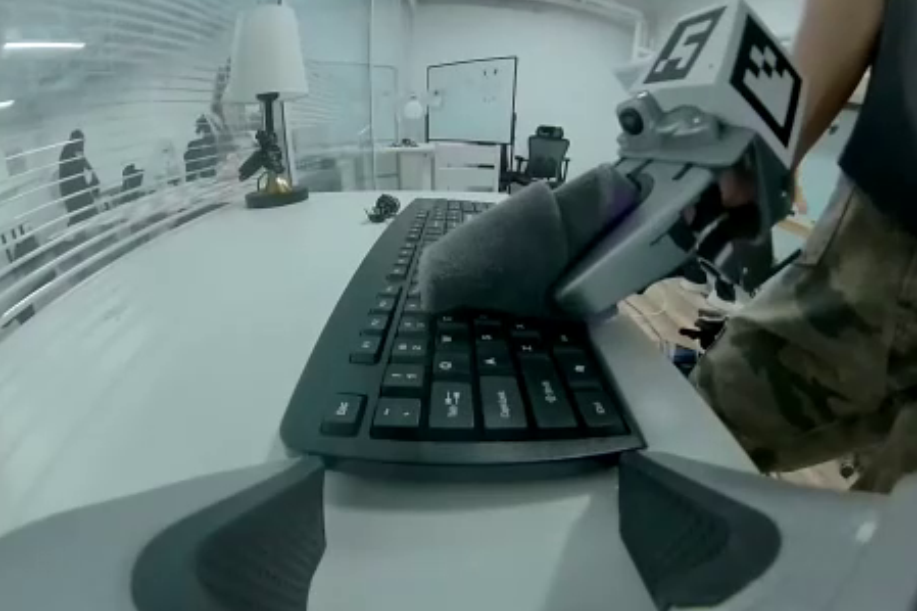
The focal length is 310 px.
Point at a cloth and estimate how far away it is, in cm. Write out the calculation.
Location: (501, 248)
Edge pixels: (504, 201), (555, 290)
Size in pixels = √((555 − 504)² + (290 − 201)²) = 103 px
Actual size ≈ 5.1 cm
Depth = focal length × actual size ÷ size in pixels = 310 × 5.1 ÷ 103 = 15.3 cm
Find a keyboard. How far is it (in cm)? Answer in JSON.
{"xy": [458, 379], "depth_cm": 12.5}
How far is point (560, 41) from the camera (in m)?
2.969
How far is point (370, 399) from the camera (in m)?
0.112
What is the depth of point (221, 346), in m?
0.161
